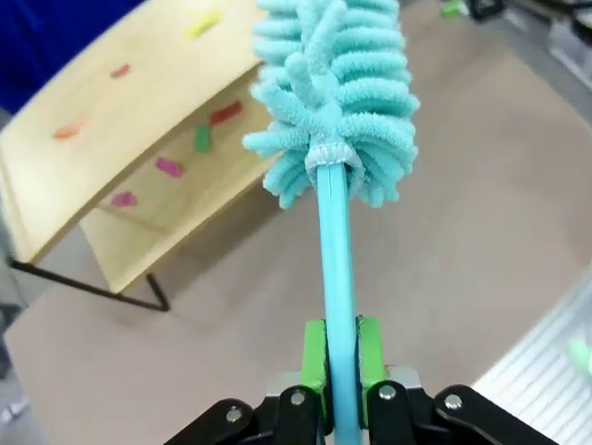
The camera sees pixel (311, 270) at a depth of 65 cm.
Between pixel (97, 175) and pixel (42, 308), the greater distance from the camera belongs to pixel (42, 308).
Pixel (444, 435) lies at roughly 9 cm from the camera.
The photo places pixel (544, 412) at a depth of 63 cm.
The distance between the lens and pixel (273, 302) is 65 cm.
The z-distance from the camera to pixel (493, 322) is 58 cm.
